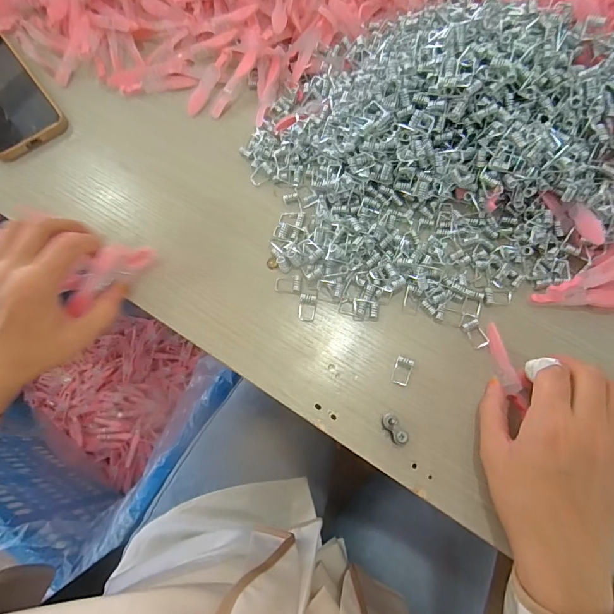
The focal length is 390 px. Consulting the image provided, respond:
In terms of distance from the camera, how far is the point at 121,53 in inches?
16.31

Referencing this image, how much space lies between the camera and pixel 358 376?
309 mm

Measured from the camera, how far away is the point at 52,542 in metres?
0.60

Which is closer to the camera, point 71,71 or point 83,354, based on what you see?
point 71,71

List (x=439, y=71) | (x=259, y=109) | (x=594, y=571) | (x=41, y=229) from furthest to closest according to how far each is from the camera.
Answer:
(x=259, y=109) > (x=439, y=71) > (x=41, y=229) > (x=594, y=571)

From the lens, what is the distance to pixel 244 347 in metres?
0.32

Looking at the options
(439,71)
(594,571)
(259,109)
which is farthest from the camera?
(259,109)

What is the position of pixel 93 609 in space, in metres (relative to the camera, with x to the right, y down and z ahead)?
(-0.124, 0.176, 0.225)

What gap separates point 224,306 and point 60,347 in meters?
0.13

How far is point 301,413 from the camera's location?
0.30 meters

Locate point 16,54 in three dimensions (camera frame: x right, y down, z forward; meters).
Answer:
(-0.315, -0.274, 0.418)

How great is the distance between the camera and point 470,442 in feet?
0.96

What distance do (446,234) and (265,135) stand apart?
197mm

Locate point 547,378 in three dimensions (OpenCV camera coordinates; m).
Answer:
(0.162, 0.048, 0.260)

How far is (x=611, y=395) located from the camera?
0.25 metres

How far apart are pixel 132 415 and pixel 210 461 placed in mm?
524

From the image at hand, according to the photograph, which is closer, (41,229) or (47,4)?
(41,229)

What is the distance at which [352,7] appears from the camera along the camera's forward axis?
1.302 feet

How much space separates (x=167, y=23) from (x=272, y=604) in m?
0.53

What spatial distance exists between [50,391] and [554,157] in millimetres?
1044

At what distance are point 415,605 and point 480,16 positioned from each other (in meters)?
0.56

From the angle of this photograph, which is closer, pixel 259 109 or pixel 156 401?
pixel 259 109

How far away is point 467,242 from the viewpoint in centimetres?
33.9
